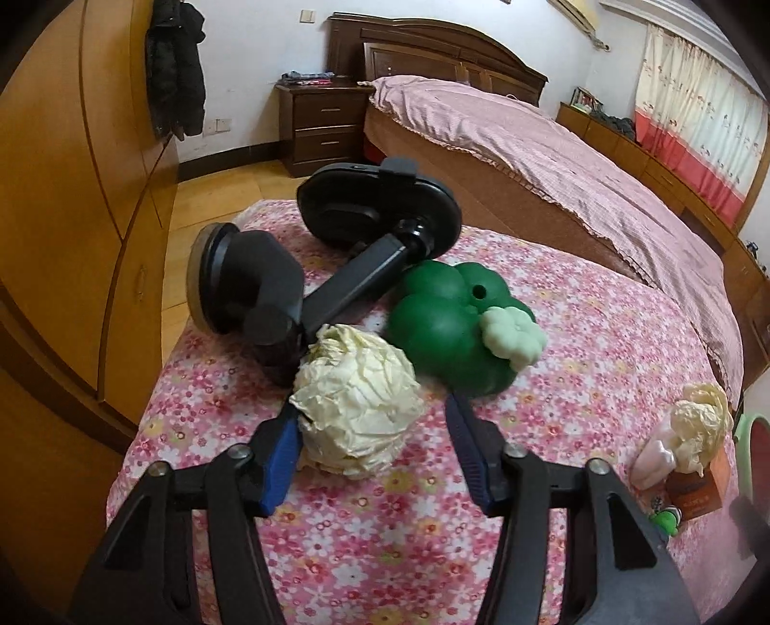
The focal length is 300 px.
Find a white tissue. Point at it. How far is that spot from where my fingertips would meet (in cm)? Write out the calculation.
Where the fingertips would meet: pixel (380, 395), depth ≈ 13.1 cm
White tissue: pixel (356, 389), depth ≈ 10.3 cm
Ahead = object depth - fingertip depth = 10.3 - 13.1 = -2.8 cm
Right of the fingertips ≈ -0.9 cm
Down from the fingertips ≈ -0.9 cm
Straight-line distance = √(ahead² + right² + down²) = √((-2.8)² + (-0.9)² + (-0.9)²) = 3.1 cm
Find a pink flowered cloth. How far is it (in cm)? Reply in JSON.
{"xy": [397, 547], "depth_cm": 9.8}
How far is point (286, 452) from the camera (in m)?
0.083
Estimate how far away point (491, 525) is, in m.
0.106
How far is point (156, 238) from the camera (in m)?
0.800
